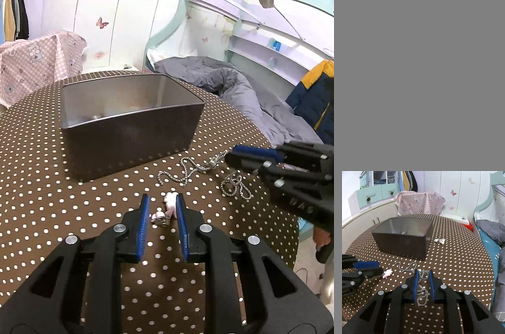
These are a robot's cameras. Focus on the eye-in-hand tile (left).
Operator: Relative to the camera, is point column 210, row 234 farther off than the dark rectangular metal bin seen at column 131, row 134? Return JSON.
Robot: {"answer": false}
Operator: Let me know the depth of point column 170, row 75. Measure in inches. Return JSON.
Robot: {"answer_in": 46.0}
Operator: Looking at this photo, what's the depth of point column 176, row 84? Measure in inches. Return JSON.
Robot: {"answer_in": 7.3}
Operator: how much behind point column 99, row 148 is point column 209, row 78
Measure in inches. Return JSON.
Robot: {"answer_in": 36.5}
